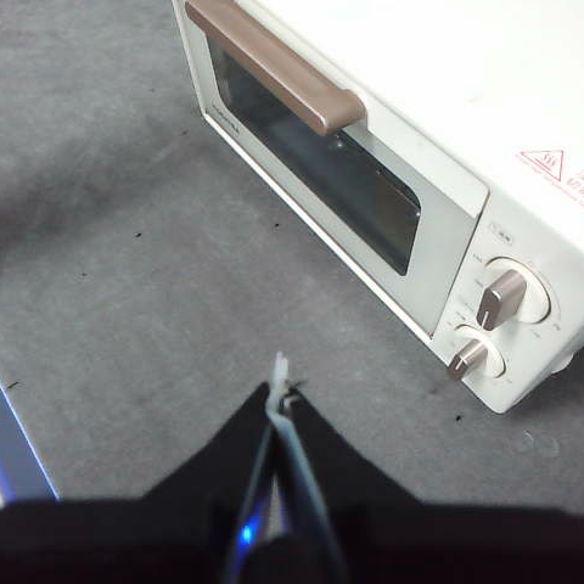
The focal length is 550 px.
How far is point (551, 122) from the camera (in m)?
0.246
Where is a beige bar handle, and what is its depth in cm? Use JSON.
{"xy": [326, 108], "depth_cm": 26.9}
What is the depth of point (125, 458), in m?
0.390
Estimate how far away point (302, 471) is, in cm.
9.2
